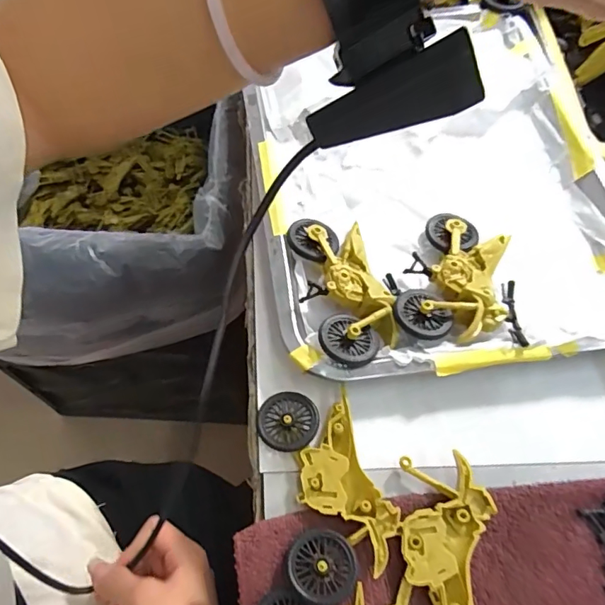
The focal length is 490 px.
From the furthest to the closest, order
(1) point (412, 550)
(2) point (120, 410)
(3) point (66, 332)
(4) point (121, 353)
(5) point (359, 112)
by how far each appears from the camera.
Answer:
(2) point (120, 410) → (4) point (121, 353) → (3) point (66, 332) → (1) point (412, 550) → (5) point (359, 112)

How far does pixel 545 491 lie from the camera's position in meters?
0.291

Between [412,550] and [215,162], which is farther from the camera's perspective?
[215,162]

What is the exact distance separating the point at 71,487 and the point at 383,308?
31.5 cm

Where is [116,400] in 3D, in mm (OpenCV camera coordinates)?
(-391, 208, 985)

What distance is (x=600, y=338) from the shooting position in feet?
1.056

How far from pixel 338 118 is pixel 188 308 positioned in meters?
0.394

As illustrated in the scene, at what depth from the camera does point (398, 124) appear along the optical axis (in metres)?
0.223

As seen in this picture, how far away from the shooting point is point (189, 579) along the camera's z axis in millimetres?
297

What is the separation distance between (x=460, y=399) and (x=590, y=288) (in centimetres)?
12.7

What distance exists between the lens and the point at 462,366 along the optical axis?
313 millimetres

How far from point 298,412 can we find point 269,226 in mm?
134

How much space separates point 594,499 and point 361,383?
147mm

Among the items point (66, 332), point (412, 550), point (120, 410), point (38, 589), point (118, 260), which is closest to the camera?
point (412, 550)

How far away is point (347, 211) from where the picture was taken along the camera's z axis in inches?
15.49

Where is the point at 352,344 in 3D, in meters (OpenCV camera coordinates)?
(0.030, 0.027, 0.311)

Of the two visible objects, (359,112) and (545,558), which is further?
(545,558)

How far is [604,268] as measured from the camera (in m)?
0.372

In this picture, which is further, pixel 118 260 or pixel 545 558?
pixel 118 260

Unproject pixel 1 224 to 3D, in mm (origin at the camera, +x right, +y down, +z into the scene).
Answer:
(-138, -35, 218)

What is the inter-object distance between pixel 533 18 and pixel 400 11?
37.6 cm

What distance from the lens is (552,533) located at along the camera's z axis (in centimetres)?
28.2

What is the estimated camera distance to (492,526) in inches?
11.00
